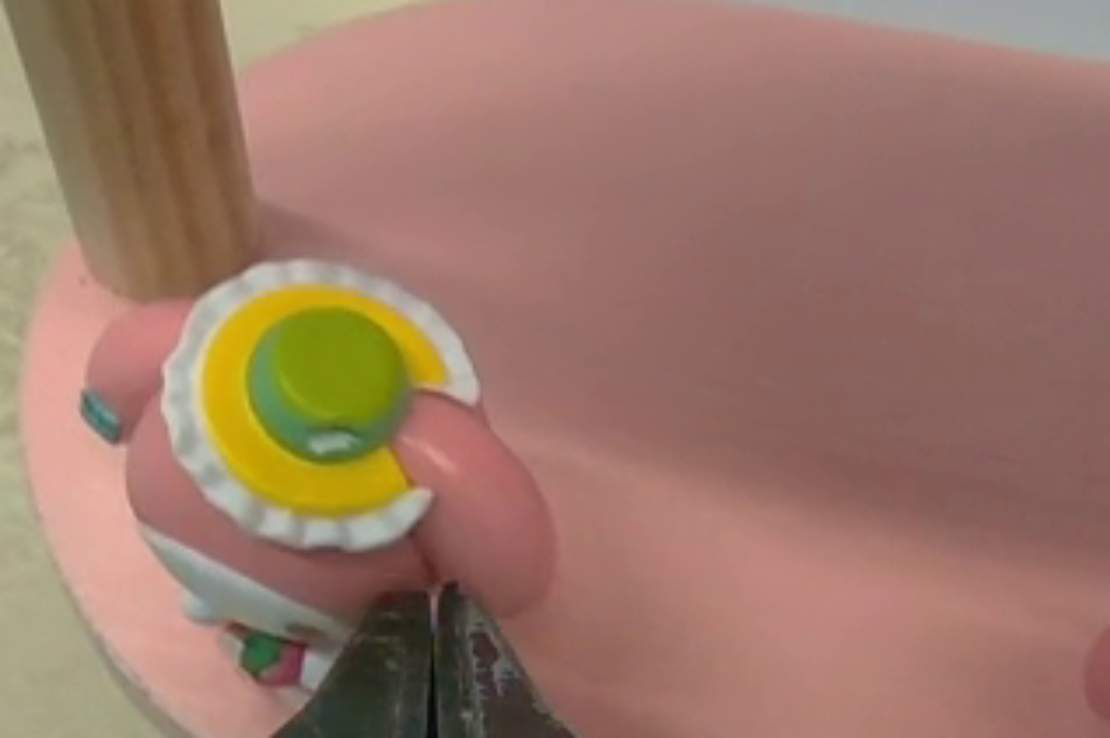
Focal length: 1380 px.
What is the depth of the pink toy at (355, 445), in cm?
14.6
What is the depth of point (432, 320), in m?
0.155
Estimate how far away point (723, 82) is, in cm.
24.9
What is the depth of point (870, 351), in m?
0.212
